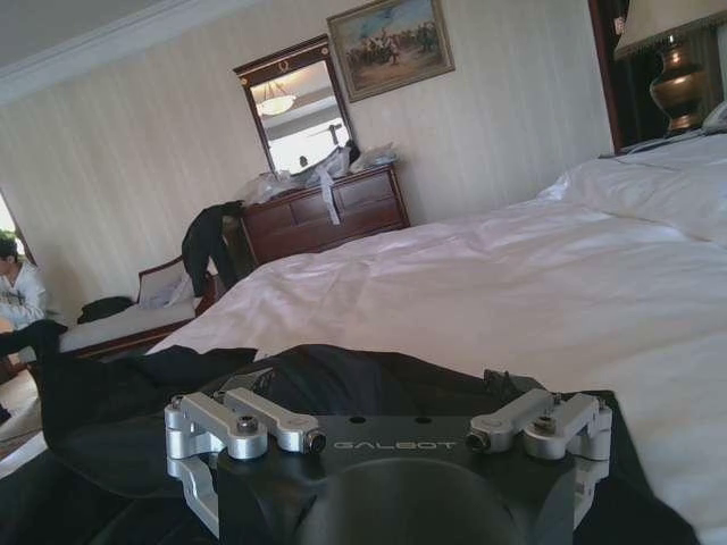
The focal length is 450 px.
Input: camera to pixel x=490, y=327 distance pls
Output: 0.56 m
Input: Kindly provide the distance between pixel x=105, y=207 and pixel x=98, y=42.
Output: 1.28 m
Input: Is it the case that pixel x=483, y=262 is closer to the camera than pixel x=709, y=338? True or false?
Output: False
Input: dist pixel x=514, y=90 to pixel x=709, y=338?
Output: 3.25 m
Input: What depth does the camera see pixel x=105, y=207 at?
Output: 3.76 m
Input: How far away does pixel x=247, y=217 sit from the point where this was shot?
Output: 3.16 m
